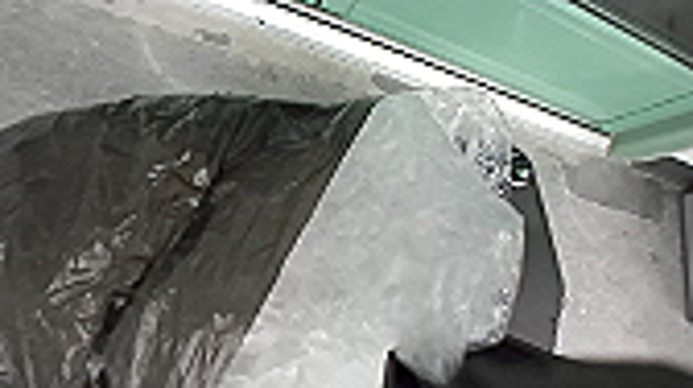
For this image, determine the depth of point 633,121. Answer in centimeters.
Point 633,121 is at a depth of 105.5 cm.
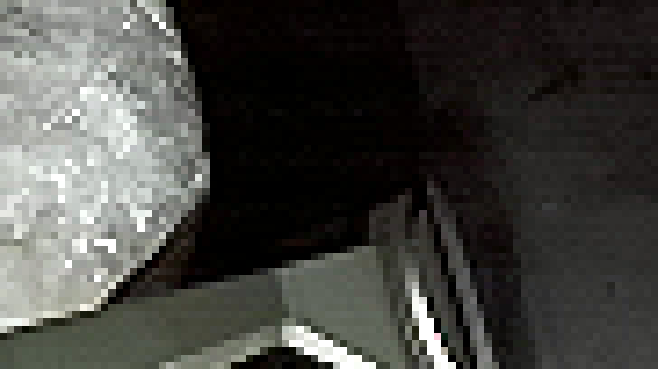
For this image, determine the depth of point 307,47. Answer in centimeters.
Point 307,47 is at a depth of 49.9 cm.
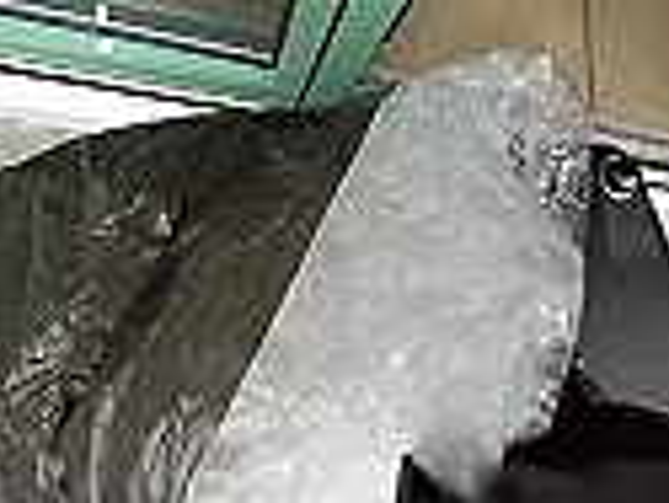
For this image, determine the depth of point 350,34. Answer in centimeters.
Point 350,34 is at a depth of 62.0 cm.
